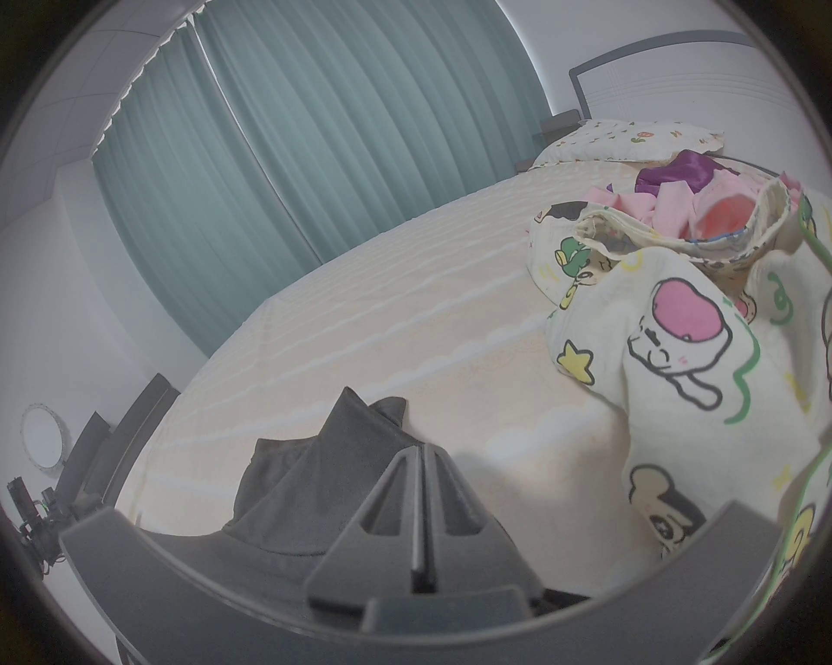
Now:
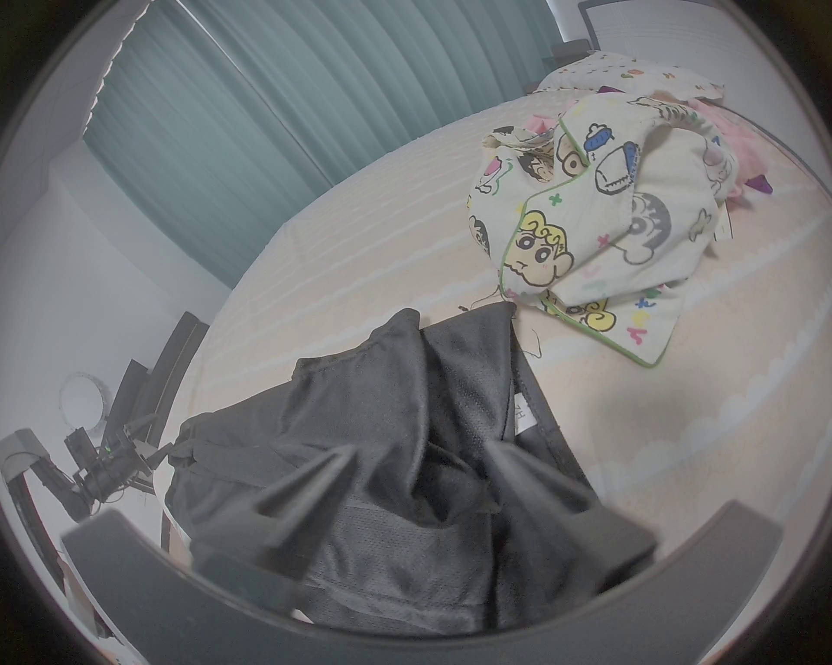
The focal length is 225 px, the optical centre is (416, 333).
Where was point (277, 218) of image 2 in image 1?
[262, 290]
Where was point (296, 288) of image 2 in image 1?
[243, 429]
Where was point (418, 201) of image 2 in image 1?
[432, 312]
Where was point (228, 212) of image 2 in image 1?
[213, 277]
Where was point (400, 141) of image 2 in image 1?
[393, 220]
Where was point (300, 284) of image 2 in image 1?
[249, 423]
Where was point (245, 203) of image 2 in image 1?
[231, 270]
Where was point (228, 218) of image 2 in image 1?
[212, 282]
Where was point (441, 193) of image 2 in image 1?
[470, 303]
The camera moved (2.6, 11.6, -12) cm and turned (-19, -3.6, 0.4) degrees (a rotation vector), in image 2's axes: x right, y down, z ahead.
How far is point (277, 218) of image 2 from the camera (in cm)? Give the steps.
Match in image 1: (262, 290)
Lens distortion: too large to triangulate
Estimated depth ≈ 141.3 cm
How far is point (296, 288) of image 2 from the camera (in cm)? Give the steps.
Match in image 1: (243, 429)
Lens distortion: too large to triangulate
Estimated depth ≈ 37.1 cm
